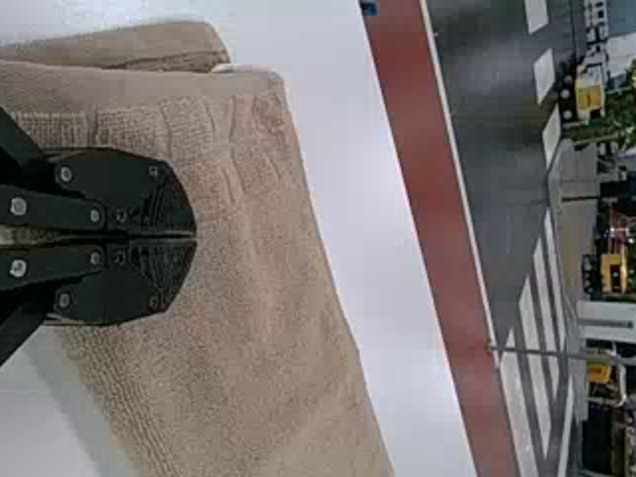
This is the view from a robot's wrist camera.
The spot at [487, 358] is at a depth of 331.8 centimetres.
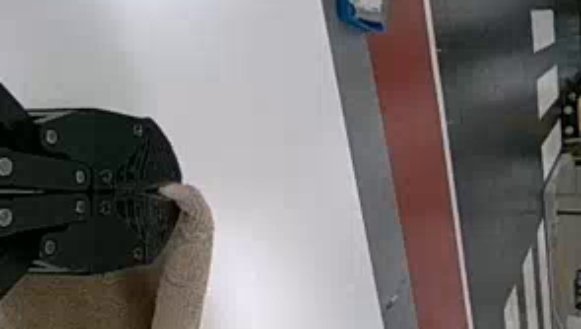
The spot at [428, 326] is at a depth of 267.2 centimetres.
